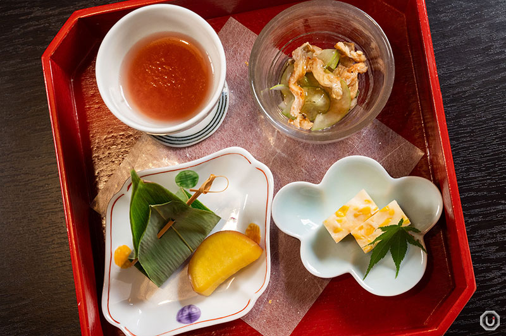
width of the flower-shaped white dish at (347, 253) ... 10 centimetres
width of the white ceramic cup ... 8 centimetres
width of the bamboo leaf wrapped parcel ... 6 centimetres
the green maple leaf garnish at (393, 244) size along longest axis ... 4 centimetres
